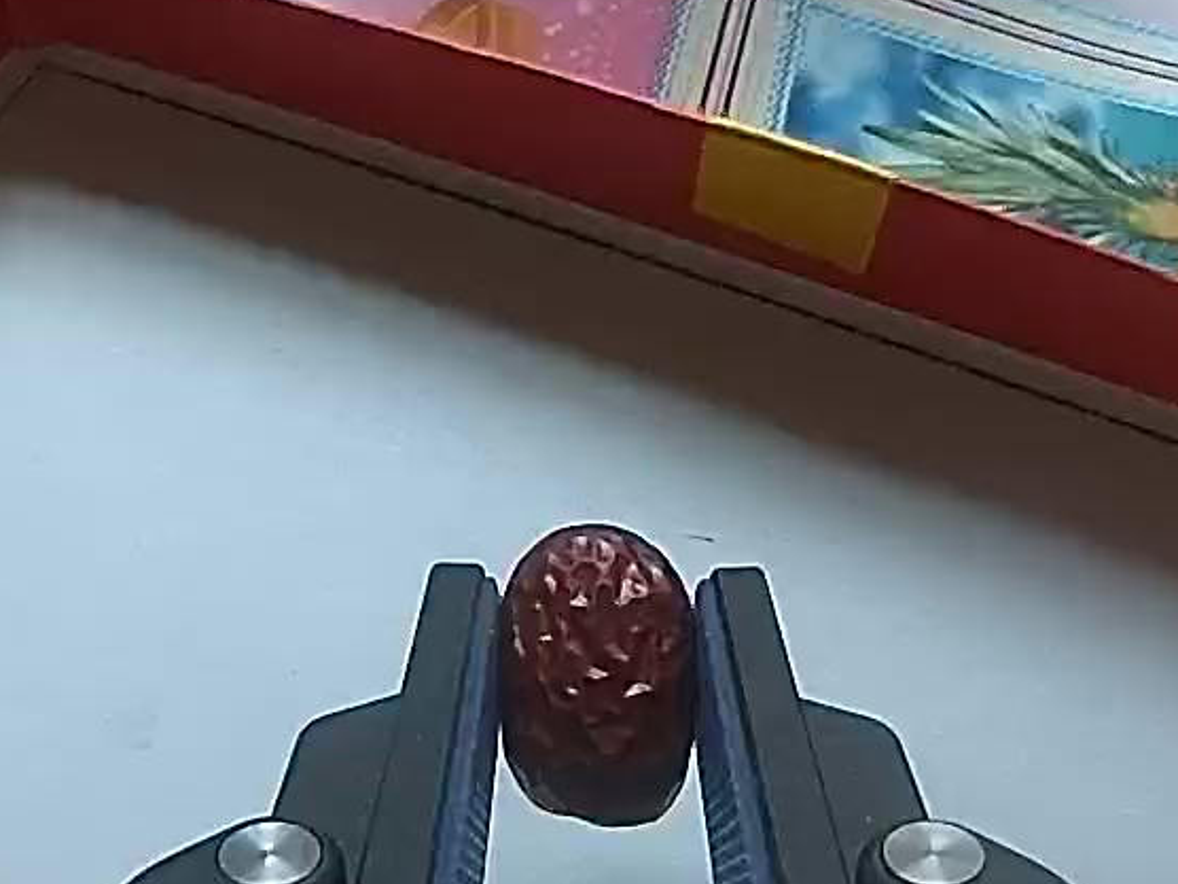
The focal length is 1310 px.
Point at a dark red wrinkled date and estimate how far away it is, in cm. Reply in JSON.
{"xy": [594, 666], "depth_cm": 11.1}
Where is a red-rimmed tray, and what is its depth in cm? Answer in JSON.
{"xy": [1153, 306], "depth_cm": 15.2}
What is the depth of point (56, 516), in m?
0.162
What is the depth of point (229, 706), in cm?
14.8
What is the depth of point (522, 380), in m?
0.176
